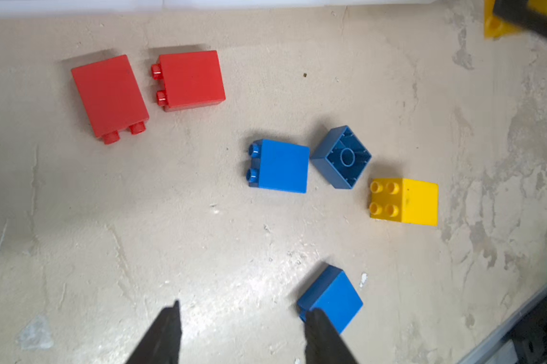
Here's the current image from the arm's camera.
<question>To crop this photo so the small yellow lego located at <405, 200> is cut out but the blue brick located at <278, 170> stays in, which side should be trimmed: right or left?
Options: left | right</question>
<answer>right</answer>
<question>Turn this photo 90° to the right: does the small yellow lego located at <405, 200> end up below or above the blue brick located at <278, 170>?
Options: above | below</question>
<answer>below</answer>
